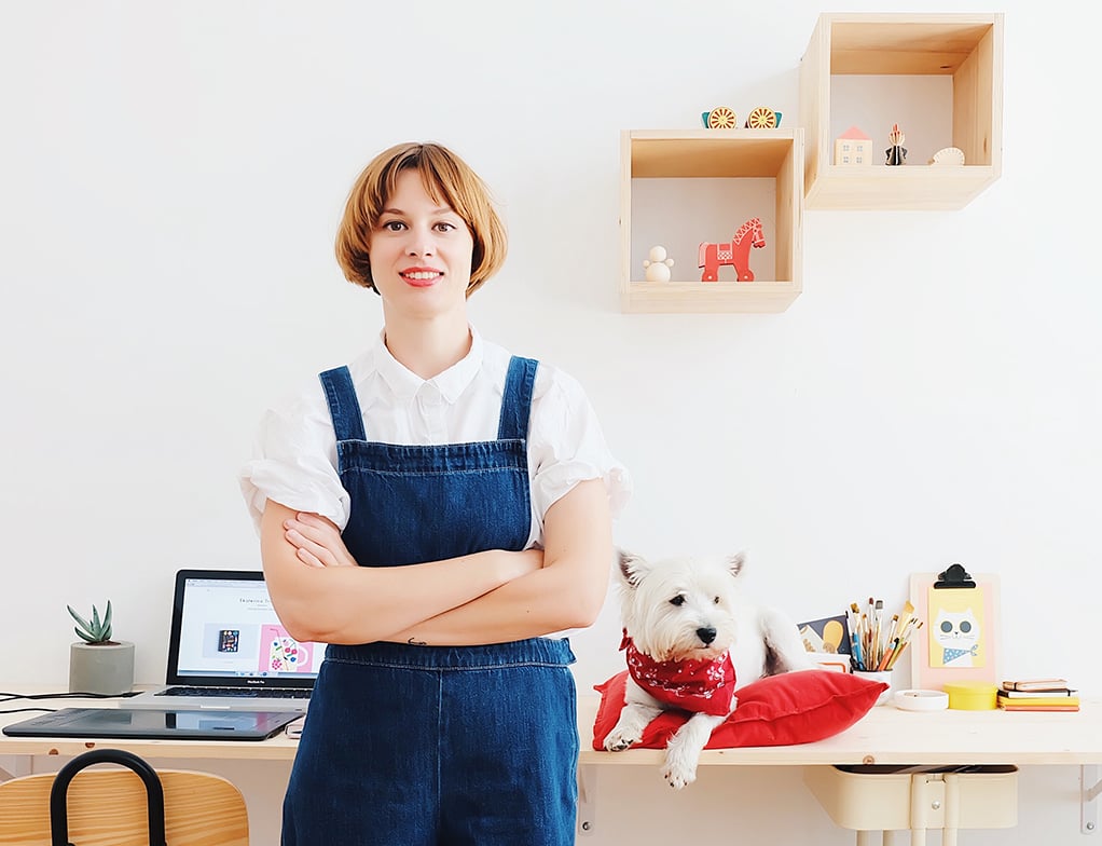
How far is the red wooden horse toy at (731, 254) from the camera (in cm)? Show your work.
Edge pixels: (699, 246), (765, 246)
Actual size: about 14.2 cm
Apparent size = 765 - 699 = 66 px
Focal length: about 1150 px
Distance from the camera = focal length * actual size / apparent size = 1150 * 14.2 / 66 = 247.4 cm
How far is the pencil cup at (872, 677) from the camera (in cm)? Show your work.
Edge pixels: (852, 672), (892, 672)
Actual size: about 8.6 cm
Apparent size = 892 - 852 = 40 px
Distance from the camera = focal length * actual size / apparent size = 1150 * 8.6 / 40 = 247.2 cm
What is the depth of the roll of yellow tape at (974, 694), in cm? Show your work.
Edge pixels: (944, 689), (998, 689)
Actual size: about 11.3 cm
Apparent size = 998 - 944 = 54 px
Distance from the camera = focal length * actual size / apparent size = 1150 * 11.3 / 54 = 240.6 cm
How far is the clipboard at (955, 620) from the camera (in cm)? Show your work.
Edge pixels: (954, 564), (954, 683)
Actual size: about 26.3 cm
Apparent size = 683 - 564 = 119 px
Distance from the camera = focal length * actual size / apparent size = 1150 * 26.3 / 119 = 254.2 cm
